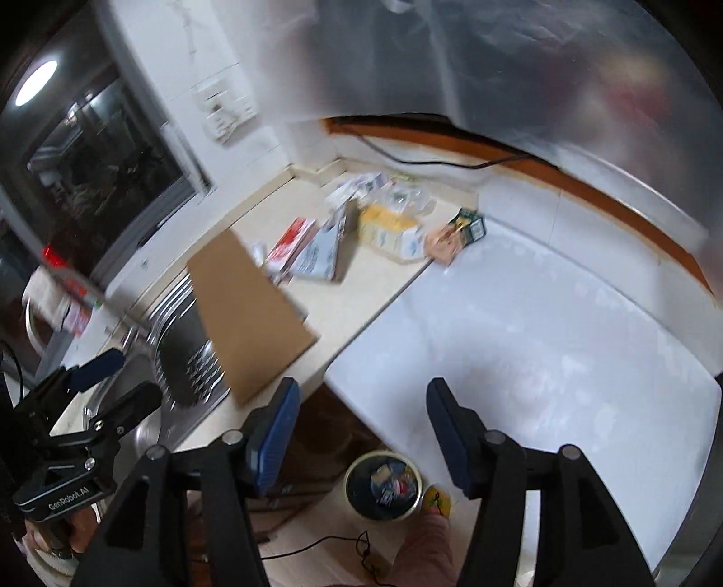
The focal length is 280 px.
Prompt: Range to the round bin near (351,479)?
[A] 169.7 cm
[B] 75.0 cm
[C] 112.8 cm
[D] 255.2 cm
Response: [B]

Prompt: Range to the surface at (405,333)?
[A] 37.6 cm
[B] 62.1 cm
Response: [A]

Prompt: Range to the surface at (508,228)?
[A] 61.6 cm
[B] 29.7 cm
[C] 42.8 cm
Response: [C]

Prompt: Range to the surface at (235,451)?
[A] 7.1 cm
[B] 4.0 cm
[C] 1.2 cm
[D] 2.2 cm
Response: [A]

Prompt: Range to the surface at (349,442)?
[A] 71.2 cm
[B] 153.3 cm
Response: [A]

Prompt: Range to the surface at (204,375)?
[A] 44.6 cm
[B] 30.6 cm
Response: [A]

